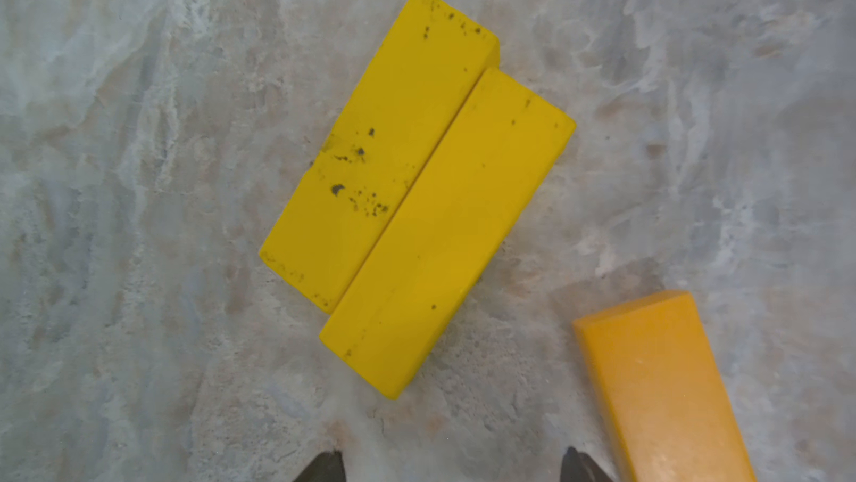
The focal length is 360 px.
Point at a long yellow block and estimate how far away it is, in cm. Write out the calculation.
Position in the image: (686, 468)
Edge pixels: (620, 464), (736, 423)
Size in the image = √((736 - 620)² + (464 - 423)²) = 123 px
Real size ≈ 3.0 cm
Distance = focal length · real size / size in the image = 360 · 3.0 / 123 = 8.8 cm
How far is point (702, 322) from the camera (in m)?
0.101
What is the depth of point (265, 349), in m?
0.117
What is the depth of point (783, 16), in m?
0.098
